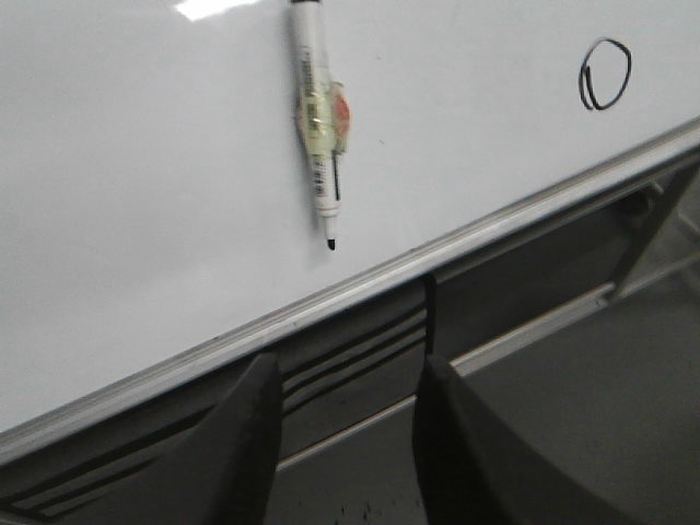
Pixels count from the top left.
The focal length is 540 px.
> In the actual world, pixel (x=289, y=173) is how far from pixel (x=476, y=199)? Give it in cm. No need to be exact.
Just about 13 centimeters.
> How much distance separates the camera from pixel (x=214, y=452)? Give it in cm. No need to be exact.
Somewhere near 8 centimeters.
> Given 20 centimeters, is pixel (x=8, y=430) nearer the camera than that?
No
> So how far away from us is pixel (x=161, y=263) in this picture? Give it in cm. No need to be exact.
Pixel (x=161, y=263) sits about 30 centimeters away.
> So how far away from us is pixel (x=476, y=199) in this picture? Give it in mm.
Close to 356 millimeters.
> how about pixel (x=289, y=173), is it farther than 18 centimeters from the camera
Yes
